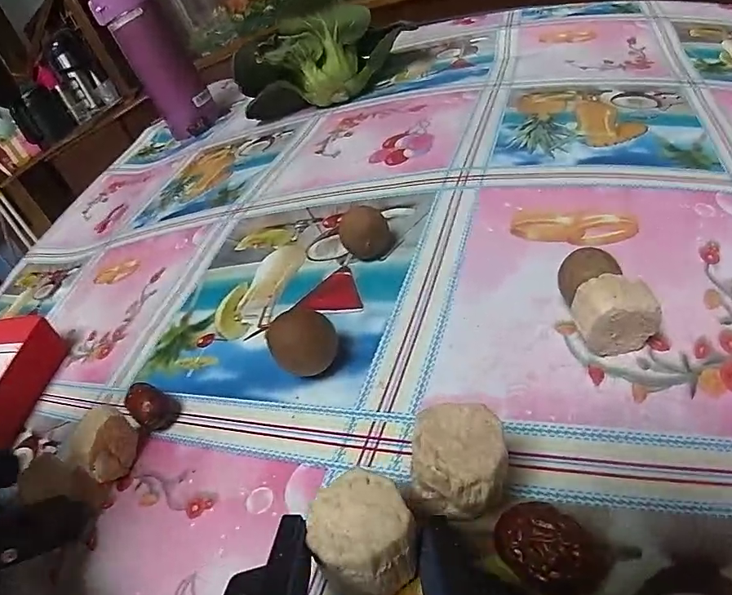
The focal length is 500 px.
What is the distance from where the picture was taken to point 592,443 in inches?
4.92

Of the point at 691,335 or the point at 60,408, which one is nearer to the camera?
the point at 691,335

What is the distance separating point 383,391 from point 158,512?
0.299 feet

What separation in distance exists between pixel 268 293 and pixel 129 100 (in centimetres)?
149.9

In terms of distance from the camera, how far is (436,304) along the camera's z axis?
0.186 meters

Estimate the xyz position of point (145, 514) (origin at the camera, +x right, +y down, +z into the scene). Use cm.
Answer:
(-8.0, 7.5, 15.6)

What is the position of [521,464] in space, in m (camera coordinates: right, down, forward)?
(0.043, 0.045, 0.128)

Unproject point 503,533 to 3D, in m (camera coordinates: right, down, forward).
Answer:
(0.032, 0.053, 0.103)

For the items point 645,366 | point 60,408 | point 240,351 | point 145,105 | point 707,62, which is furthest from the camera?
point 145,105

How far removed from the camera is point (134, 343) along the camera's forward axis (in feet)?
0.803

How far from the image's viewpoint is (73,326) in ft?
0.962

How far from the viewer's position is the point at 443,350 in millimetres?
168

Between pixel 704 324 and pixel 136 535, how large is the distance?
0.210m

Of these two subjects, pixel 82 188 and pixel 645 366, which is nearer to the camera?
pixel 645 366

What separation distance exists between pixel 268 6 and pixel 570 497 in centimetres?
145.0

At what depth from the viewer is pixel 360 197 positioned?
0.870ft

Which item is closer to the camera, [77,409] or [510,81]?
[77,409]

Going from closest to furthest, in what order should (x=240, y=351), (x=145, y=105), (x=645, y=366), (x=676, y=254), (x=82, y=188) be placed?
(x=645, y=366) < (x=676, y=254) < (x=240, y=351) < (x=145, y=105) < (x=82, y=188)

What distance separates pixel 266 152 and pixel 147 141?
27.7 cm

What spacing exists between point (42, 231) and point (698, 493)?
7.867 feet

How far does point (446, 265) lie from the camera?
20.0cm

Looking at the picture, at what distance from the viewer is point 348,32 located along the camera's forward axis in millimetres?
387

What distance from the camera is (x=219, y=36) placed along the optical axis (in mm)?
1323
